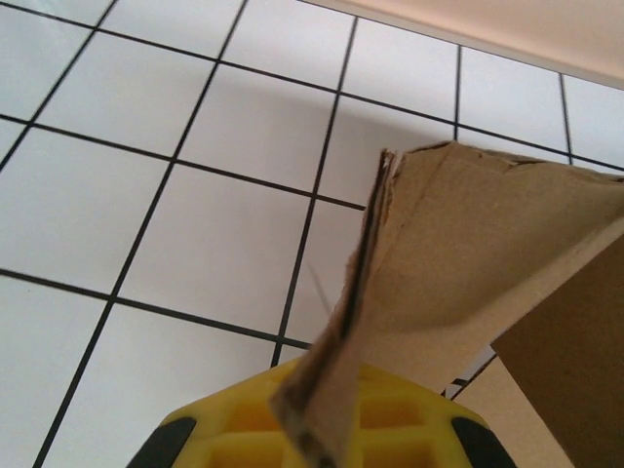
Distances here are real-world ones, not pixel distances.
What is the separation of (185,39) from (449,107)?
0.738 feet

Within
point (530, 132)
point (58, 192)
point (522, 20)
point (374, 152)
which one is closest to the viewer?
point (58, 192)

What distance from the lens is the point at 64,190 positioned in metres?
0.244

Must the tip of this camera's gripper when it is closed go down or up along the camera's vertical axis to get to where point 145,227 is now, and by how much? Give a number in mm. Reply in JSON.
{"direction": "up", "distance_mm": 40}

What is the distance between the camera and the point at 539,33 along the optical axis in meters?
0.369

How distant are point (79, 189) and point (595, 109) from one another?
1.403 ft

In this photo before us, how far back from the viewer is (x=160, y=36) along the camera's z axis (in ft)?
1.016

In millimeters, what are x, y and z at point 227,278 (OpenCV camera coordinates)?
(-50, 26, 235)

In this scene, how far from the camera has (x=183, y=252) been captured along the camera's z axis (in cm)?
23.8

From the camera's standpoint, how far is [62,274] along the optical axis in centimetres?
22.3

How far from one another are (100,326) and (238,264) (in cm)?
8.4

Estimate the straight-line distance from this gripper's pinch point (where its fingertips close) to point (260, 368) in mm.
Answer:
133

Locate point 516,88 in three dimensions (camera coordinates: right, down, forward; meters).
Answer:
(0.185, -0.133, 0.343)

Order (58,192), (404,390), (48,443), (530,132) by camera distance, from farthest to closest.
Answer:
(530,132), (58,192), (48,443), (404,390)

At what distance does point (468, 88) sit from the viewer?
334mm

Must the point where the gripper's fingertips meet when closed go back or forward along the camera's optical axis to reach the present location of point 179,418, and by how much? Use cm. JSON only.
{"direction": "back", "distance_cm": 3.0}

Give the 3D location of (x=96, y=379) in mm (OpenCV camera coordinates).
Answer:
(-114, 76, 203)

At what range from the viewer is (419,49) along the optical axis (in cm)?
34.6

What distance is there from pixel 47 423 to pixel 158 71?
0.800 ft

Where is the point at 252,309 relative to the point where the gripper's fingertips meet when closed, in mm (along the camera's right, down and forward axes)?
(-36, 9, 136)

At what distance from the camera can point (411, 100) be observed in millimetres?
319

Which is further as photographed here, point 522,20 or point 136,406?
point 522,20

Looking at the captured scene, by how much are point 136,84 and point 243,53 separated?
8.8 cm

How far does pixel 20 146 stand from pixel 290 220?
0.185 meters

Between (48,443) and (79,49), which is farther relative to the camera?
(79,49)

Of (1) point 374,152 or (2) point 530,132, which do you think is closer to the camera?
(1) point 374,152

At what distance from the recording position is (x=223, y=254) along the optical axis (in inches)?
9.50
